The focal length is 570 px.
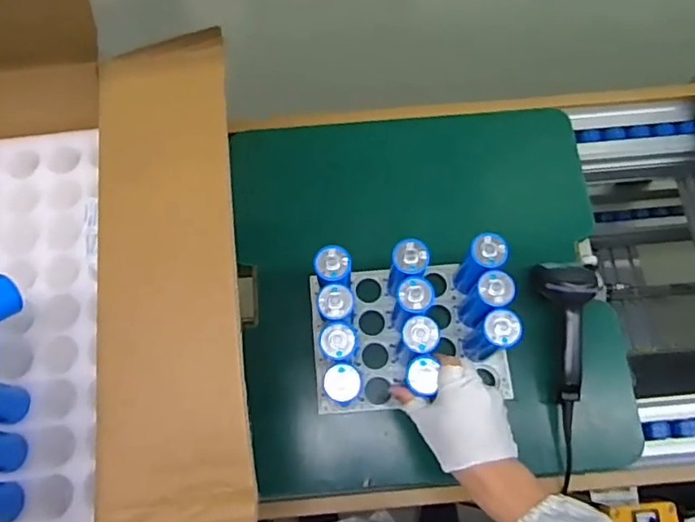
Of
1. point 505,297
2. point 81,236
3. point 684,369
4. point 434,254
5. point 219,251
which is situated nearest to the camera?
point 219,251

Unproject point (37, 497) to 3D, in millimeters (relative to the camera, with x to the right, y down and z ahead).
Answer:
(-319, 243, 590)

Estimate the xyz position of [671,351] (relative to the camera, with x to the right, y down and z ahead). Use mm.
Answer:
(686, 192, 1219)

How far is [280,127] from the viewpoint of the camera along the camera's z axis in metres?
0.820

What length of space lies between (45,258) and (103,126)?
0.199m

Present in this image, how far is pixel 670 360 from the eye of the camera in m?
1.223

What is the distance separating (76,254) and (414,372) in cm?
41.3

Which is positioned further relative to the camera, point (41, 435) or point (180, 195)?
point (41, 435)

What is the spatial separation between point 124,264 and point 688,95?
0.848 m

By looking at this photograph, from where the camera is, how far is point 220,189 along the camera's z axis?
1.713 feet

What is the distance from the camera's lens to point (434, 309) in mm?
750

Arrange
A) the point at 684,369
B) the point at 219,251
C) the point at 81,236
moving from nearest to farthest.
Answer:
the point at 219,251 < the point at 81,236 < the point at 684,369

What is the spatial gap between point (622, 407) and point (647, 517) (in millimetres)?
125

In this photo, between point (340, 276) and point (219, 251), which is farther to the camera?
point (340, 276)

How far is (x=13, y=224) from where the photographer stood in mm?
686

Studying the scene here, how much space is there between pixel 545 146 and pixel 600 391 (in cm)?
35.2

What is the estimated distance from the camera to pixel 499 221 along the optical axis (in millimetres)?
832

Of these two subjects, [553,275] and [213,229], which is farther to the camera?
[553,275]

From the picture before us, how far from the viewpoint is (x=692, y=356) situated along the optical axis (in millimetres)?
1186

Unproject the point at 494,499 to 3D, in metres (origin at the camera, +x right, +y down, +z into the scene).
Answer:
(0.137, 0.222, 0.535)

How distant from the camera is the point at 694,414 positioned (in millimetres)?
758

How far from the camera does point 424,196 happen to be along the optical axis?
863mm

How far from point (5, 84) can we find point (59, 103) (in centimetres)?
7.6
